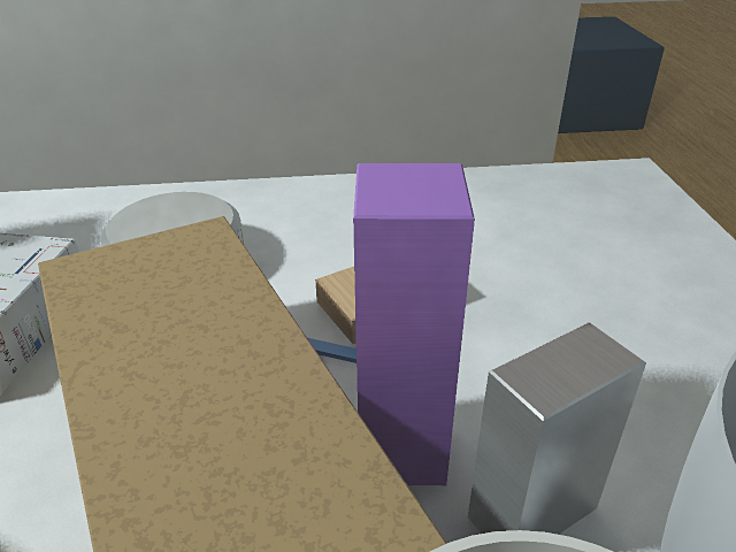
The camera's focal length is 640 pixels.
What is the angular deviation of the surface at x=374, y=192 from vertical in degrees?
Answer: 90°
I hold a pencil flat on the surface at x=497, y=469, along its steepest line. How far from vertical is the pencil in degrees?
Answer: 0°
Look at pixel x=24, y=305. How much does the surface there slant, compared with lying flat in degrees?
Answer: 90°
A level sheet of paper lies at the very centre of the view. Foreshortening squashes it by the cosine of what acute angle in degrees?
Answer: 54°
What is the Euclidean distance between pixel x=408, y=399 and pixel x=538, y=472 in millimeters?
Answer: 56 millimetres
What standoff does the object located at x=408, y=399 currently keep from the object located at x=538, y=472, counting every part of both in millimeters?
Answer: 17 millimetres
